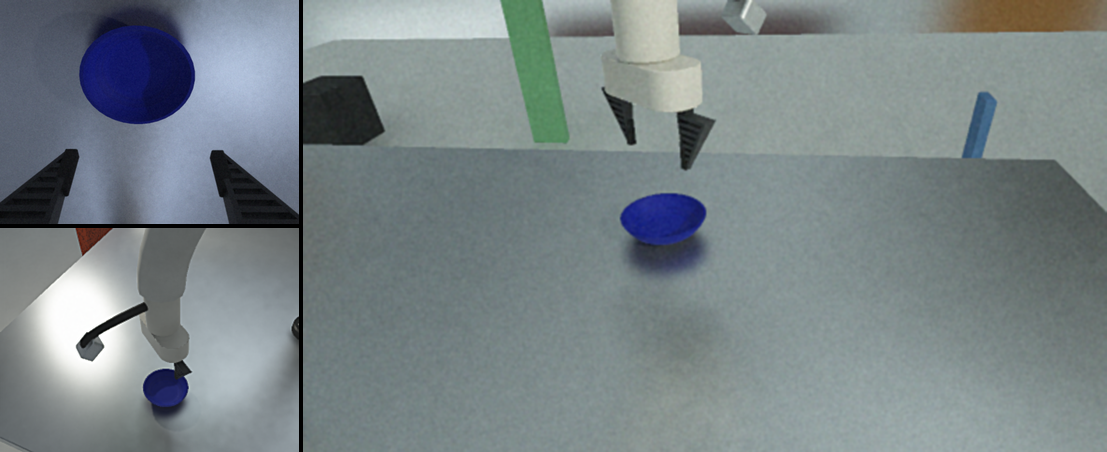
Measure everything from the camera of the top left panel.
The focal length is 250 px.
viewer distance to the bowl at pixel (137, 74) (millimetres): 218
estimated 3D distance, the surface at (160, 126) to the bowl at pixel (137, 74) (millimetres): 69
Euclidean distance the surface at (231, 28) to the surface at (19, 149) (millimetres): 253
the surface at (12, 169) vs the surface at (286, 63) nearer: surface at (286, 63)
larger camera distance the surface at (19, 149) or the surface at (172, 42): surface at (19, 149)
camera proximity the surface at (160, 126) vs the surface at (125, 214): surface at (160, 126)
